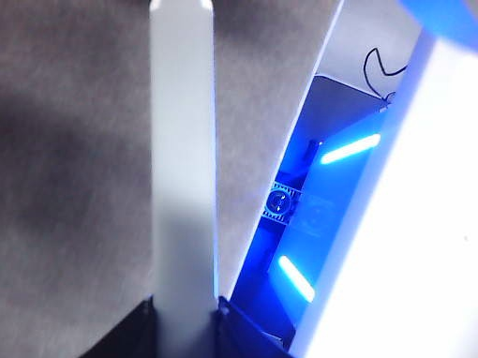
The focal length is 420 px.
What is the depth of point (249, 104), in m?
0.215
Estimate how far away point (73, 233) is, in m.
0.218
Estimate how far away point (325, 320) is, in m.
0.232
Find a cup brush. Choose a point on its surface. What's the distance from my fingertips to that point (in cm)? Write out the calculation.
Where the fingertips would meet: pixel (184, 311), depth ≈ 13.3 cm
Cup brush: pixel (180, 169), depth ≈ 11.3 cm
Ahead = object depth - fingertip depth = 11.3 - 13.3 = -2.0 cm
Right of the fingertips ≈ -0.1 cm
Down from the fingertips ≈ -4.2 cm
Distance = sqrt(ahead^2 + right^2 + down^2) = sqrt((-2.0)^2 + (-0.1)^2 + (-4.2)^2) = 4.7 cm
